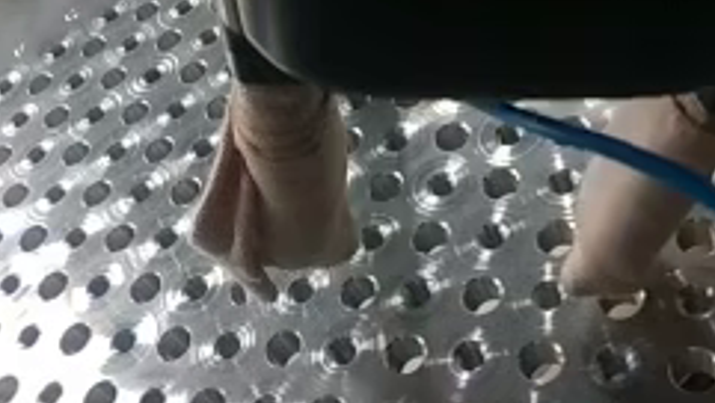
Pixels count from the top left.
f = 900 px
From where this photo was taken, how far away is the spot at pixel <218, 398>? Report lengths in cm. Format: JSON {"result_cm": 19.6}
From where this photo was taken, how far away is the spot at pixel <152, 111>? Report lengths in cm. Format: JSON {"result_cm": 25.9}
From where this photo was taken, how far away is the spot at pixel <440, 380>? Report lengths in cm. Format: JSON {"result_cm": 17.7}
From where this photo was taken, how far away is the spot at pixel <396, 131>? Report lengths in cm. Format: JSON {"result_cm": 22.0}
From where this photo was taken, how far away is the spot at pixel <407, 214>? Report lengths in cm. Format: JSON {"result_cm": 20.4}
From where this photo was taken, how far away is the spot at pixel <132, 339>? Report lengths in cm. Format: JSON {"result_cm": 21.3}
